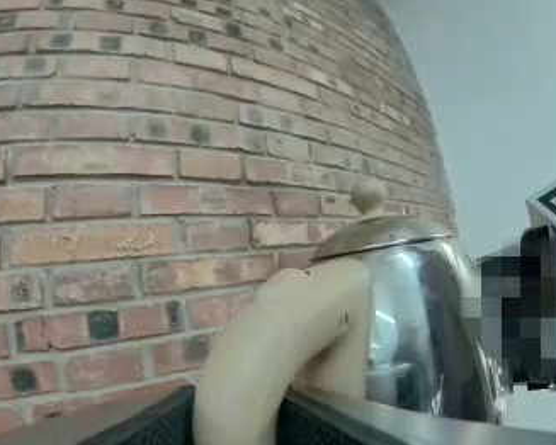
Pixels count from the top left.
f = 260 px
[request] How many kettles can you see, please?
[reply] One kettle
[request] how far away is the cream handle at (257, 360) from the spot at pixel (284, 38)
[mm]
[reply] approximately 751 mm
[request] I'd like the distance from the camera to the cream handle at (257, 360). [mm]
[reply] approximately 85 mm
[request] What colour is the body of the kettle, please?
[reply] The body of the kettle is shiny silver.
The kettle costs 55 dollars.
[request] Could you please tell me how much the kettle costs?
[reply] 55 dollars
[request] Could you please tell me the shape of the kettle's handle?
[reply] Curved, like an arch
